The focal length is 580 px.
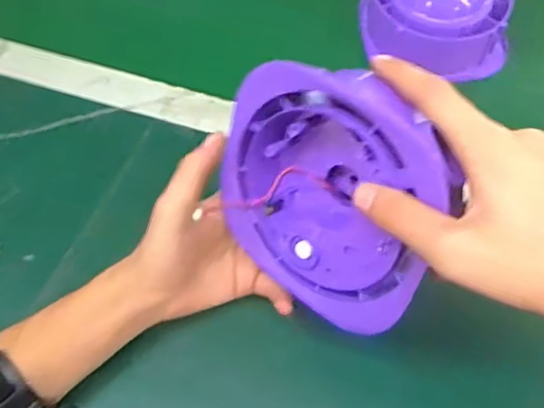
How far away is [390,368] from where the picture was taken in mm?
384

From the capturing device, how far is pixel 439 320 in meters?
0.384

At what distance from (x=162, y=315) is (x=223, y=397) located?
0.067 meters

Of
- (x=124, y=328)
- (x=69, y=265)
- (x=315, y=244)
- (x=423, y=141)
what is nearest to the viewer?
(x=423, y=141)

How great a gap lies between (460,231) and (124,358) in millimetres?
253

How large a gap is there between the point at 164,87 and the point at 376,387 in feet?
1.076

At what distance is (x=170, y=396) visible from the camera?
15.21 inches

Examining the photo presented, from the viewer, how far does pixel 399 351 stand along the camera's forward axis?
0.386 m

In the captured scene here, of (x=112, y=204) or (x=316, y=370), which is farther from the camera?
(x=112, y=204)

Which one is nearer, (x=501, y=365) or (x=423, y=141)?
(x=423, y=141)

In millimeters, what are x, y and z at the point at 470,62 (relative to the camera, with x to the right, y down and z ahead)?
(187, -134, 544)

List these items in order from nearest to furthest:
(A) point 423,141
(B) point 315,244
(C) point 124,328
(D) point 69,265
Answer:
1. (A) point 423,141
2. (B) point 315,244
3. (C) point 124,328
4. (D) point 69,265

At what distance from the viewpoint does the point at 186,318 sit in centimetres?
40.4

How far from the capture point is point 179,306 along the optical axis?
1.297 feet

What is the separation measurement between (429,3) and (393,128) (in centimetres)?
30.6

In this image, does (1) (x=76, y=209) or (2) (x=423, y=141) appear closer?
(2) (x=423, y=141)

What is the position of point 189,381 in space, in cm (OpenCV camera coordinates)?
(-5.5, 11.8, 38.9)

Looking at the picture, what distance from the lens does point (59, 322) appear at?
36.8cm

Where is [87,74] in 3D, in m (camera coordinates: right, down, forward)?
(-0.176, -0.123, 0.552)

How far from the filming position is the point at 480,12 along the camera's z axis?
52.9cm

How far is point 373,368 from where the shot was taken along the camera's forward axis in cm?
38.5

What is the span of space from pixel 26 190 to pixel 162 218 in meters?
0.184
